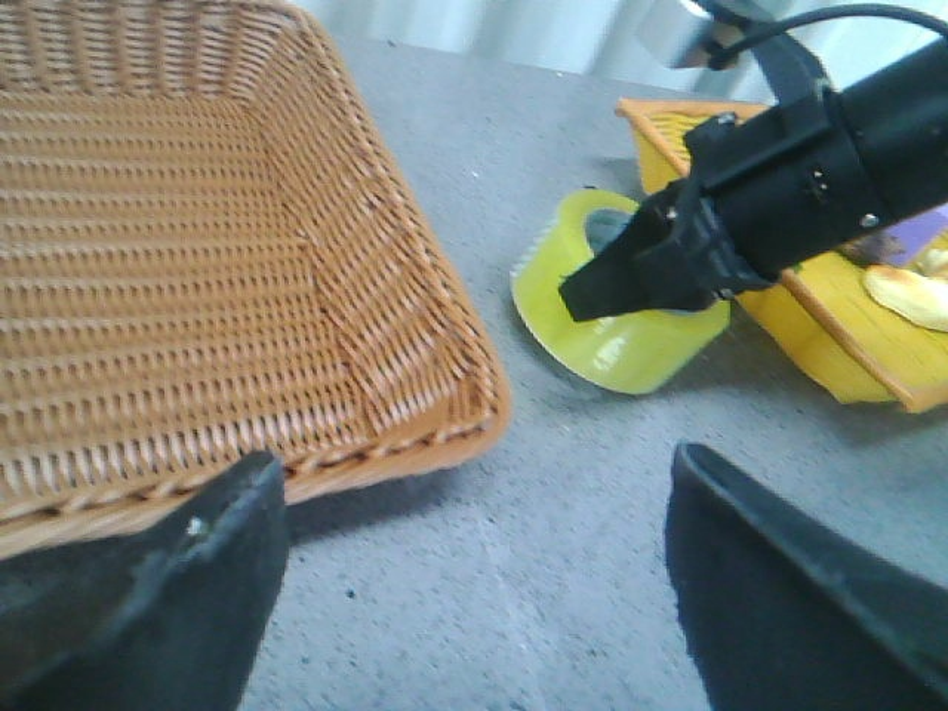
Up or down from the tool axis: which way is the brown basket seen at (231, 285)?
down
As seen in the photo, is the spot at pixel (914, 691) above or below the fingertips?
below
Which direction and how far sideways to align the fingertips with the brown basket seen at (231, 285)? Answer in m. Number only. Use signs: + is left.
0.110
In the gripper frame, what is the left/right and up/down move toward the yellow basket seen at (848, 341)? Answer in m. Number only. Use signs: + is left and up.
-0.209, -0.078
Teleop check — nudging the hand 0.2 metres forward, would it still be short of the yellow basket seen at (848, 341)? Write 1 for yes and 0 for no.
1
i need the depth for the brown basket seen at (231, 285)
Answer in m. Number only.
0.341
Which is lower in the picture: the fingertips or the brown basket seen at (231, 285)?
the fingertips
